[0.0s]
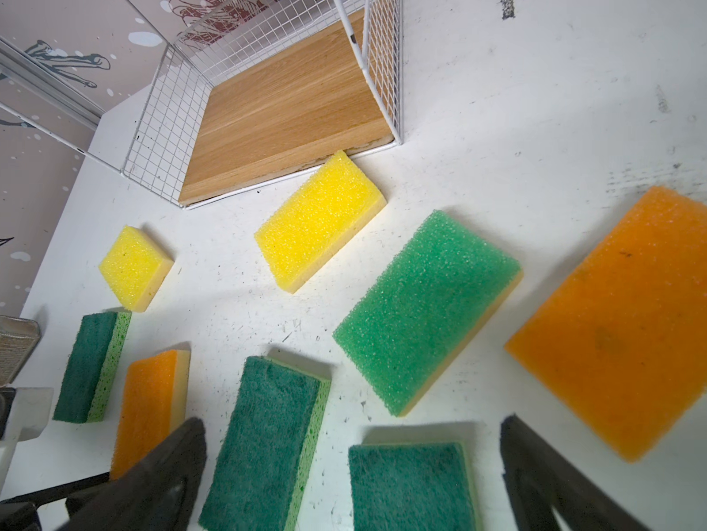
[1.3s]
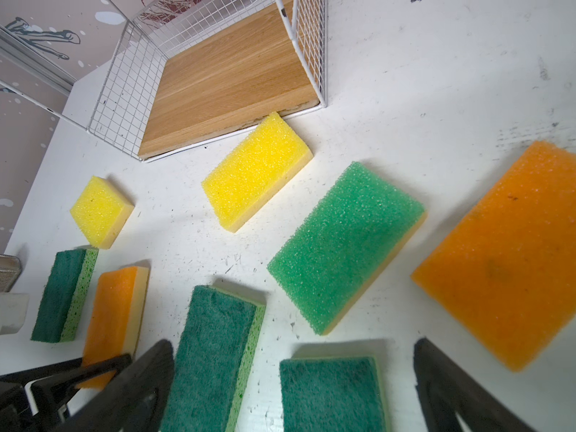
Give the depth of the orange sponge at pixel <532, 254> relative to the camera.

13.6 centimetres

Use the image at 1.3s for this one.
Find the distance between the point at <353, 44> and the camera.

26.9 centimetres

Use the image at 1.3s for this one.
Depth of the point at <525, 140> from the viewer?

17.0 centimetres

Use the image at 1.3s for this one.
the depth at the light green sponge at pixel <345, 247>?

18.5 centimetres

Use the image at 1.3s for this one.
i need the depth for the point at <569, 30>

17.8 centimetres

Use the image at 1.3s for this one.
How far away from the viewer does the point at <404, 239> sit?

17.5 centimetres

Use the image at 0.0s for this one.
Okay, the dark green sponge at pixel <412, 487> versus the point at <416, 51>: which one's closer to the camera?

the dark green sponge at pixel <412, 487>

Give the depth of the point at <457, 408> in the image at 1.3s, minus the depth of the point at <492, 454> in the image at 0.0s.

-10.2 centimetres

